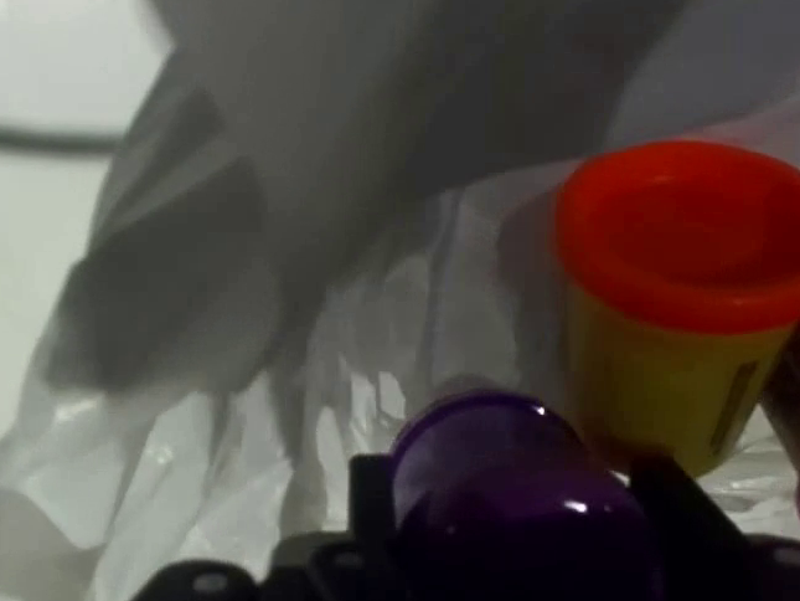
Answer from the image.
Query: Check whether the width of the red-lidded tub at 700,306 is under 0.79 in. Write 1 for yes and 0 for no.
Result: 0
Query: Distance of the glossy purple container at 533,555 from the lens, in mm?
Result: 139 mm
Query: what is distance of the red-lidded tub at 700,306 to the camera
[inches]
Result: 5.7 in
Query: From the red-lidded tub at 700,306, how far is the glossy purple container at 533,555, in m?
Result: 0.048 m
